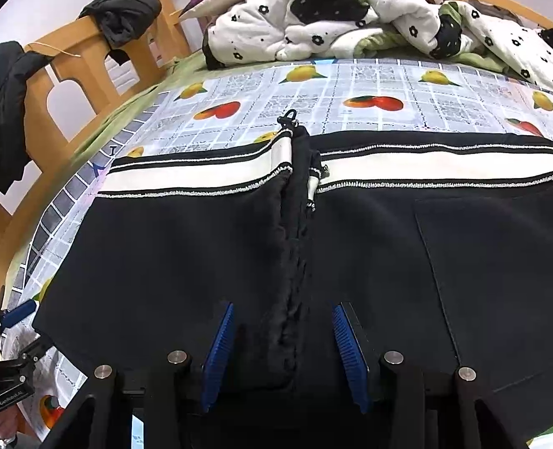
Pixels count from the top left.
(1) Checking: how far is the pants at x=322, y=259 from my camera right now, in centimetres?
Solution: 16.3 centimetres
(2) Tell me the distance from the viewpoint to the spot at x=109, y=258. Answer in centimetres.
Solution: 21.3 centimetres
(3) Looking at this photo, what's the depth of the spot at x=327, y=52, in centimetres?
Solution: 46.2 centimetres
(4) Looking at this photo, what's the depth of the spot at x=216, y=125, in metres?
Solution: 0.362 metres
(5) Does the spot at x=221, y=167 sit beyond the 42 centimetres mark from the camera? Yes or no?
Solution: no
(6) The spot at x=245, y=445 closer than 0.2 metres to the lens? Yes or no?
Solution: yes
